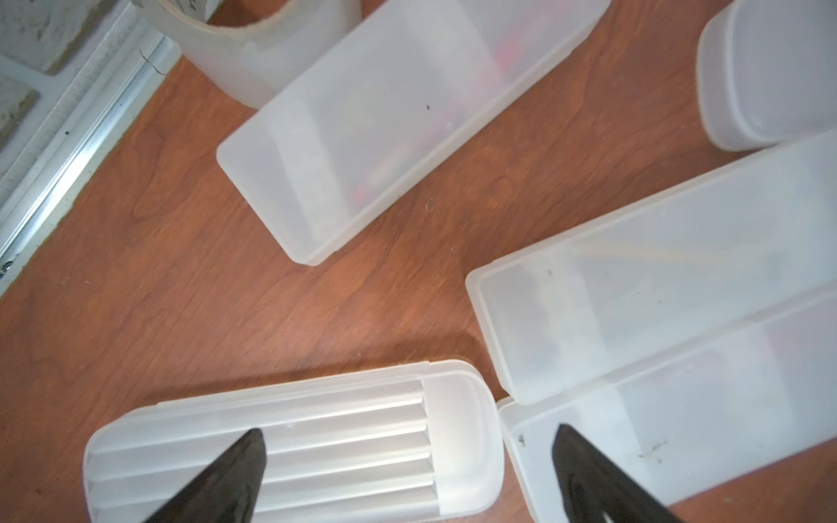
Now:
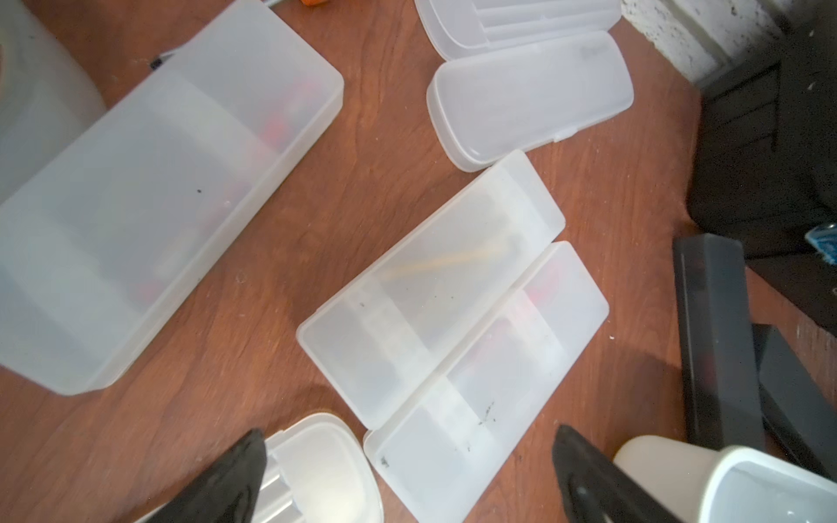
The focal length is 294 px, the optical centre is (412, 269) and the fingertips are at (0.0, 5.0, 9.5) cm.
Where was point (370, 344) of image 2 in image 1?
[542, 316]
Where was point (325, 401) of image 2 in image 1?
[471, 352]
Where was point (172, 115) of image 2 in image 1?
[421, 24]
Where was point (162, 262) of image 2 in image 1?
[376, 170]
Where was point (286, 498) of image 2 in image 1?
[421, 422]
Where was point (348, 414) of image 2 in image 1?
[490, 374]
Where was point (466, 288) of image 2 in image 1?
[679, 297]
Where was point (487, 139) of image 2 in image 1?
[779, 107]
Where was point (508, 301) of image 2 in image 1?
[733, 333]
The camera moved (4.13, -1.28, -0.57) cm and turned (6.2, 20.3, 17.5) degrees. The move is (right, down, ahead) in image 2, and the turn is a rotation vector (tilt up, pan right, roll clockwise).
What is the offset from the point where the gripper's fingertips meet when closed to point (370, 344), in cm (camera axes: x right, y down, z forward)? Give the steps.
Same point in image 1: (542, 316)
Lens distortion: small
Without the rotation = (542, 316) rotated by (-6.2, -20.3, -17.5) degrees = (445, 320)
Shift in x = 445 - 370 = 75 px
Pixels from centre = 445 - 412 = 33 px
Depth = (focal length * move right - pixels from centre * move ahead) / shift = (294 * 4.13 - 33 * (-0.57)) / 75 = (1214.22 - (-18.81)) / 75 = 1233.03 / 75 = 16.4 cm
Right of the camera ≈ -2.3 cm
Down from the camera ≈ 3.9 cm
Offset = (right, down, depth) - fingertips = (-2.3, 3.9, 16.4) - (0.0, 5.0, 9.5) = (-2.3, -1.1, 6.9) cm
Between the fingers? no
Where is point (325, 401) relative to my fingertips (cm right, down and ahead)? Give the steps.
Same point in image 1: (471, 352)
Lens distortion: small
Without the rotation = (471, 352) rotated by (-6.2, -20.3, -17.5) degrees = (395, 379)
Shift in x = 395 - 325 = 70 px
Pixels from centre = 395 - 412 = -17 px
Depth = (focal length * move right - pixels from centre * move ahead) / shift = (294 * 4.13 - (-17) * (-0.57)) / 70 = (1214.22 - 9.69) / 70 = 1204.53 / 70 = 17.2 cm
Right of the camera ≈ -5.0 cm
Down from the camera ≈ 7.2 cm
Offset = (right, down, depth) - fingertips = (-5.0, 7.2, 17.2) - (0.0, 5.0, 9.5) = (-5.0, 2.2, 7.7) cm
Between the fingers? no
